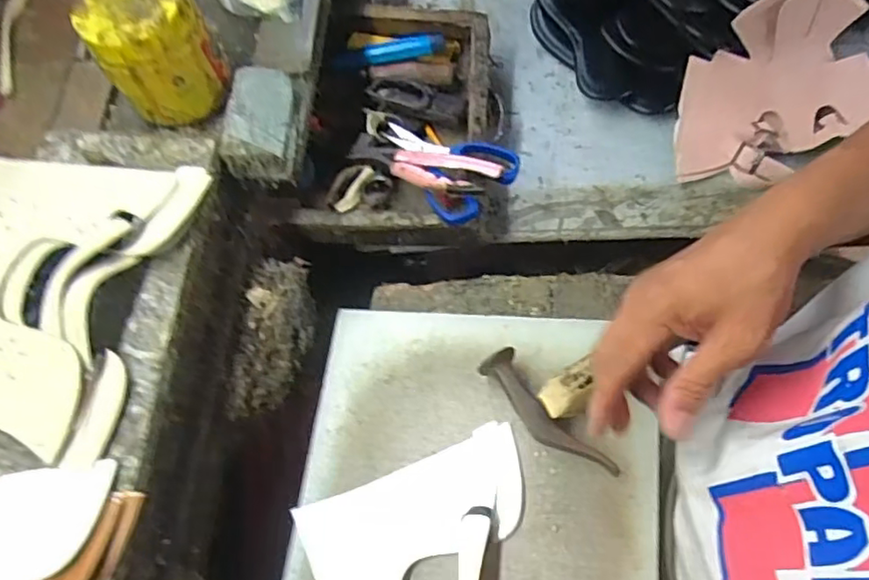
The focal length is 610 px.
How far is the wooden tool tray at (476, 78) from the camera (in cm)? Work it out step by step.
Opposite edges: (446, 8), (369, 246)
True span ≈ 28.4 cm
Span in the image = √((446 − 369)² + (246 − 8)²) = 250 px
Depth = focal length × true span ÷ span in the image = 610 × 28.4 ÷ 250 = 69.3 cm
